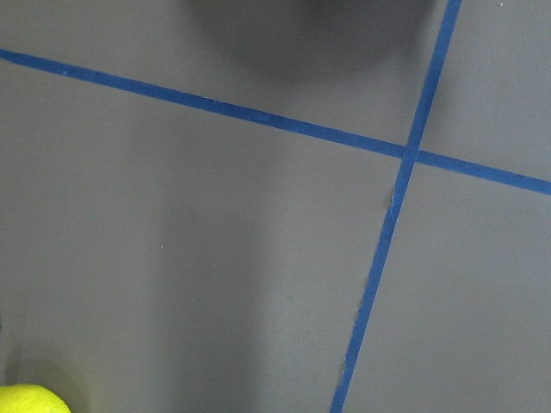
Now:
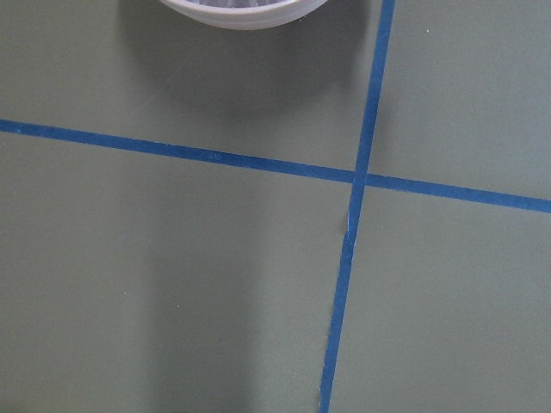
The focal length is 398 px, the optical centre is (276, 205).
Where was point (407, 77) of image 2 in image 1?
[473, 51]
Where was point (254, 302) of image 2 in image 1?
[289, 268]
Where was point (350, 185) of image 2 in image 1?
[400, 160]
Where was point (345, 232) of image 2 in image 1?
[388, 208]
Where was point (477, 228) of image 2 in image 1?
[524, 216]
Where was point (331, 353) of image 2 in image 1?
[359, 324]
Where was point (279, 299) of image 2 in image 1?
[314, 268]
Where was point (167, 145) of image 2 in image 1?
[215, 102]
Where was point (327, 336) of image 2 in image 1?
[358, 308]
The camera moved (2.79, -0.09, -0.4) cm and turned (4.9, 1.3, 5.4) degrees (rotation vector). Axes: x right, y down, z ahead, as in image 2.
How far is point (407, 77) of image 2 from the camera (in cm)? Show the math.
Match in image 1: (473, 51)
Lens distortion: small
Without the rotation = (473, 51) rotated by (-4.9, -1.3, -5.4) degrees = (443, 74)
Shift in x = 443 − 407 = 36 px
Pixels from centre = 443 − 276 = 167 px
Depth = (focal length × move right − pixels from centre × move ahead) ÷ shift = (398 × 2.79 − 167 × (-0.4)) ÷ 36 = (1110.42 − (-66.8)) ÷ 36 = 1177.22 ÷ 36 = 32.7 cm
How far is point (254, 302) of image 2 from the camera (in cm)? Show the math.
Match in image 1: (289, 268)
Lens distortion: small
Without the rotation = (289, 268) rotated by (-4.9, -1.3, -5.4) degrees = (288, 302)
Shift in x = 288 − 254 = 34 px
Pixels from centre = 288 − 276 = 12 px
Depth = (focal length × move right − pixels from centre × move ahead) ÷ shift = (398 × 2.79 − 12 × (-0.4)) ÷ 34 = (1110.42 − (-4.8)) ÷ 34 = 1115.22 ÷ 34 = 32.8 cm
